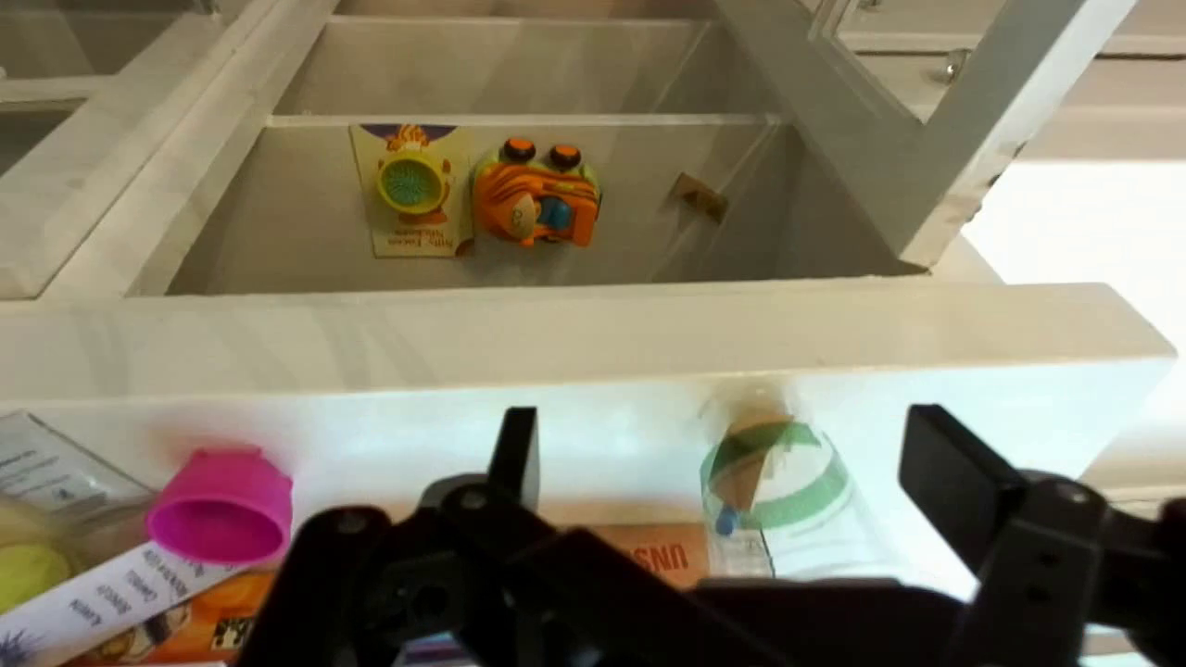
Is it untrue that the orange toy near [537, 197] is not left of the pink cup?
A: no
B: yes
A
Which has less clearance from the photo's top edge, the orange toy or the pink cup?
A: the orange toy
B: the pink cup
A
Is it false or true that the pink cup lies on the side of the orange toy opposite the right?
A: false
B: true
B
